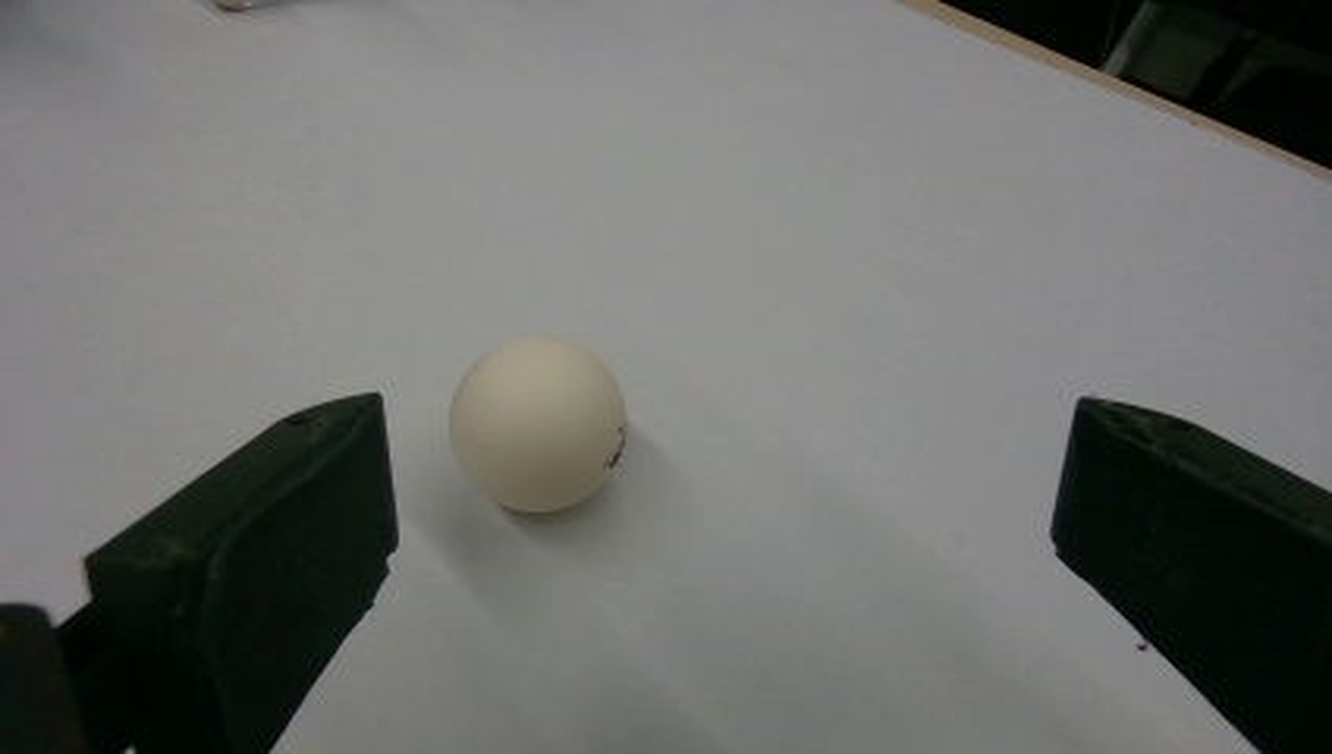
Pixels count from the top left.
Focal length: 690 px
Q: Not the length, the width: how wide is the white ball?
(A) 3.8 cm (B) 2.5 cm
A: (A)
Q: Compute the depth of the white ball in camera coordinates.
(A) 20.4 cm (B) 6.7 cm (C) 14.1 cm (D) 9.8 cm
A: (C)
